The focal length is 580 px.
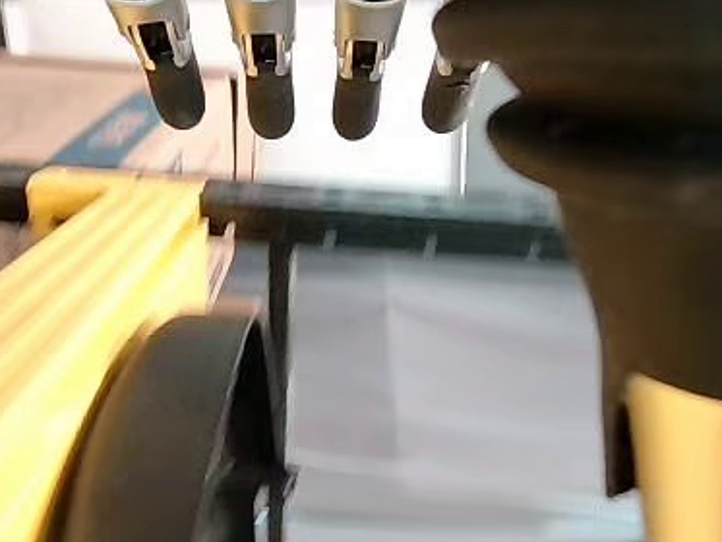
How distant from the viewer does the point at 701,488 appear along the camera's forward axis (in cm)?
6.8

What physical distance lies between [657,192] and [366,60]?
4.26 inches

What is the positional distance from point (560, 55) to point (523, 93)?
0.010 meters

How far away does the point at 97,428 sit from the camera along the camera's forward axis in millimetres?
170

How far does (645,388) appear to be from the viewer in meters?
0.069

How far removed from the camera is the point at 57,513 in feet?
0.540

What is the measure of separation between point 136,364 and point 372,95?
0.112 metres

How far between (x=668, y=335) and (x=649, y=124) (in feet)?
0.071

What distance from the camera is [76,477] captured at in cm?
17.3

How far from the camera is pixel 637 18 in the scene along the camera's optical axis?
0.049 m

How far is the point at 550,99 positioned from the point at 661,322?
0.026 meters

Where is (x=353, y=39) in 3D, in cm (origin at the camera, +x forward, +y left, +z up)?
(14.1, 0.2, 5.8)

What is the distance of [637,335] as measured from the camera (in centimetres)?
6.5

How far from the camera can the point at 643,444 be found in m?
0.073

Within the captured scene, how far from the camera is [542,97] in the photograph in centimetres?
6.3

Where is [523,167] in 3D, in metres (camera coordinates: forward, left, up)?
(0.067, -0.019, 0.012)

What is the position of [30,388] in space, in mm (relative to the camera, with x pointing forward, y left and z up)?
(146, 83, -29)
